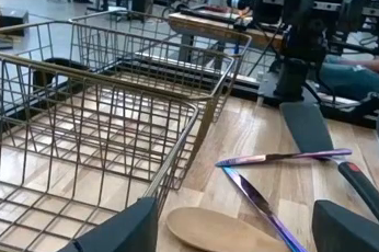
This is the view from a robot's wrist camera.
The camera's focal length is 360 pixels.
Is the wooden spoon seen at (227, 237) still farther away than 0.3 m along the line the tool tip is pointing? Write 1 for yes and 0 for no. 0
